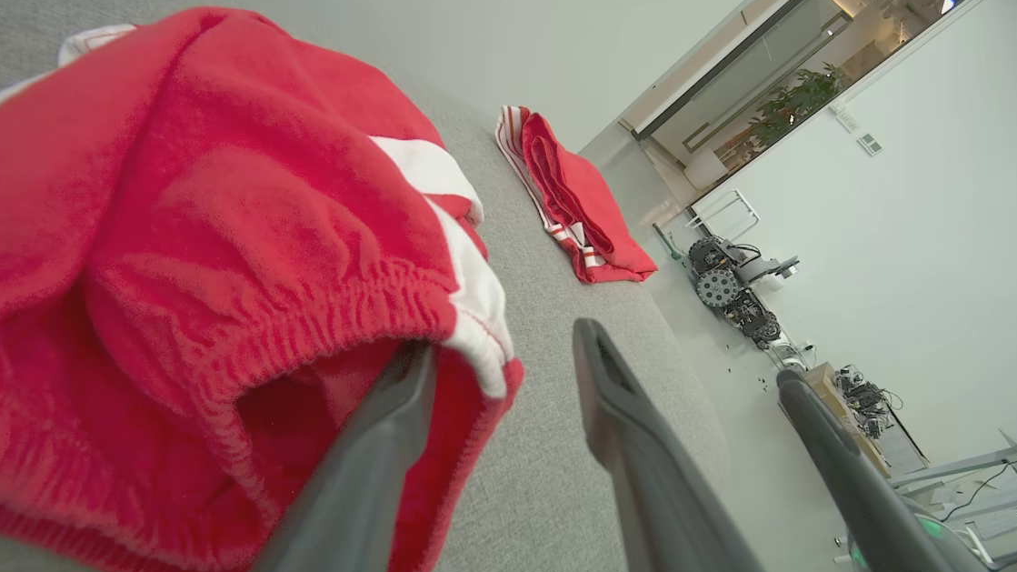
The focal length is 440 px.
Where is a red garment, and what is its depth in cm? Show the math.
Pixel: (583, 221)
Edges: (516, 107), (619, 279)
Size in pixels = sqrt((619 - 516)^2 + (279 - 107)^2) = 200 px
True size ≈ 20.0 cm
Depth = focal length * true size / size in pixels = 440 * 20.0 / 200 = 44.0 cm
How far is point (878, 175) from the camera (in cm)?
287.2
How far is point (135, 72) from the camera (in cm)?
11.2
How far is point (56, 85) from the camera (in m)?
0.10
